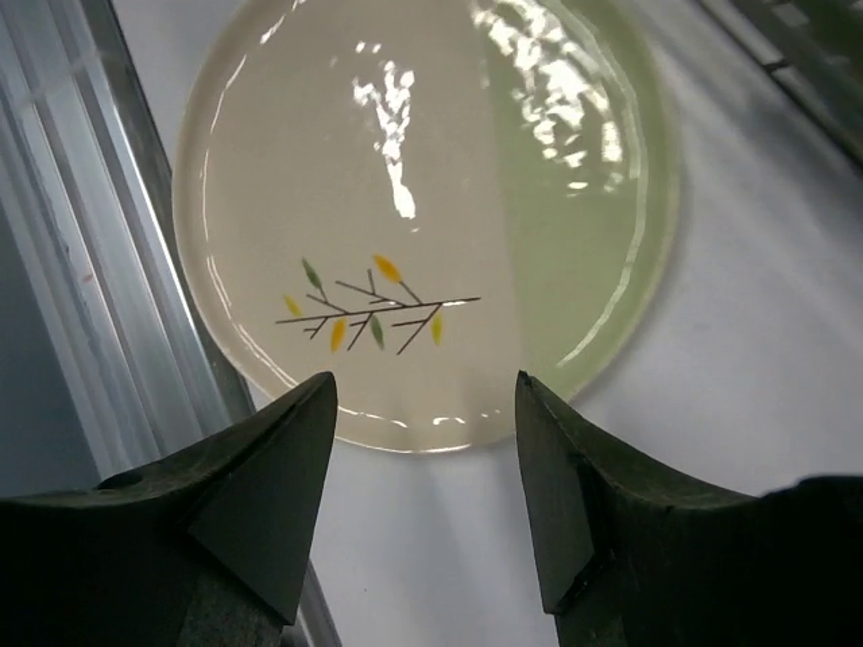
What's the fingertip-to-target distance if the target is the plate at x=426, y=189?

Looks like 10.3 centimeters.

